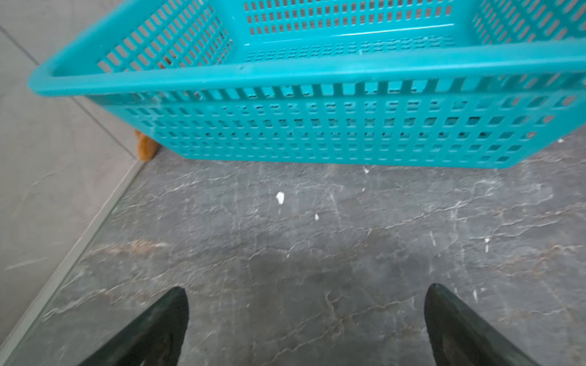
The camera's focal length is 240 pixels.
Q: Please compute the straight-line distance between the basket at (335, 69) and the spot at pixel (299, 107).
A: approximately 4.5 cm
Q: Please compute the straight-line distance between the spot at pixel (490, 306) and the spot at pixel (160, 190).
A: approximately 25.9 cm
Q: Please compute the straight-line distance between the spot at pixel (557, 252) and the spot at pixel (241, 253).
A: approximately 19.7 cm
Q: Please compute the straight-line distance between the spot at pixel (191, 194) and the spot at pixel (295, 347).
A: approximately 14.5 cm
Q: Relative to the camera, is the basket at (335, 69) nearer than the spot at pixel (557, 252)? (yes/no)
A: yes
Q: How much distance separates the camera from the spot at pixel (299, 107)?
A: approximately 13.3 cm
